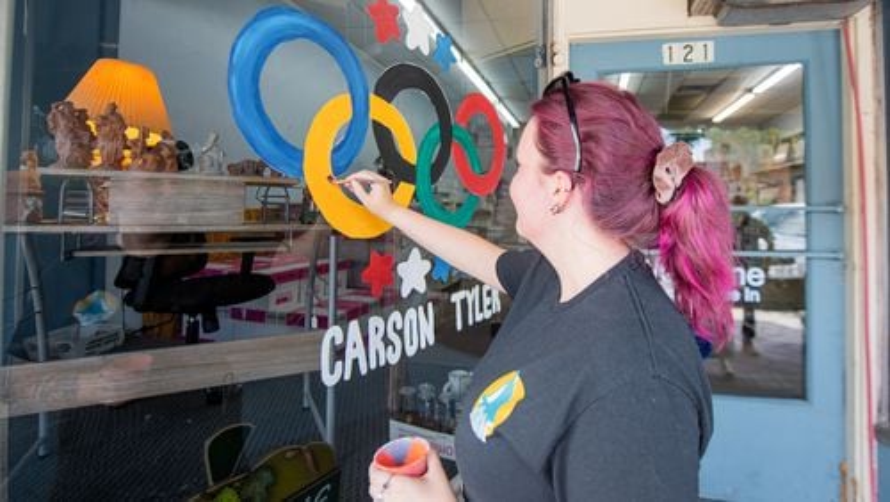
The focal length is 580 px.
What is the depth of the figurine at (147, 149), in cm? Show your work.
Edge pixels: (144, 127), (144, 171)
Physical size ≈ 7.5 cm
Size in the image = 171 − 127 = 44 px
Depth = focal length × physical size / size in the image = 580 × 7.5 / 44 = 98.9 cm
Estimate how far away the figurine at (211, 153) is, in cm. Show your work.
Edge pixels: (211, 132), (211, 174)
Physical size ≈ 7.8 cm
Size in the image = 174 − 132 = 42 px
Depth = focal length × physical size / size in the image = 580 × 7.8 / 42 = 107.7 cm
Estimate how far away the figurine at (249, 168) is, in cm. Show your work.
Edge pixels: (226, 167), (267, 167)
Physical size ≈ 8.1 cm
Size in the image = 267 − 226 = 41 px
Depth = focal length × physical size / size in the image = 580 × 8.1 / 41 = 114.6 cm
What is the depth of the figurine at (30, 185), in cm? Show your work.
Edge pixels: (31, 148), (31, 222)
Physical size ≈ 10.7 cm
Size in the image = 222 − 148 = 74 px
Depth = focal length × physical size / size in the image = 580 × 10.7 / 74 = 83.9 cm
